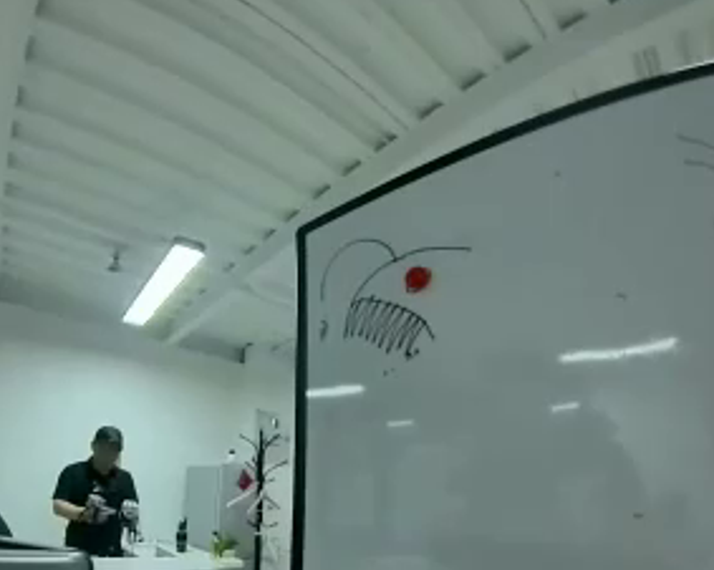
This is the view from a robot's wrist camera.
Which is farther away in this picture, point (13, 472) or point (568, 465)?
point (13, 472)
Is the separation between point (579, 558) and the camera under 570 mm? Write 1 for yes and 0 for no.
1
What distance separates point (59, 273) from the camera?
2617 mm
What's the distance from my viewpoint to point (225, 495)?
2511 mm
Determine whether point (417, 493) or point (440, 349) is closer to the camera.
point (417, 493)
Any idea how far point (568, 465) is from point (59, 273)?
3507 mm
Next, the distance between point (579, 558) and point (13, 472).
3542 mm
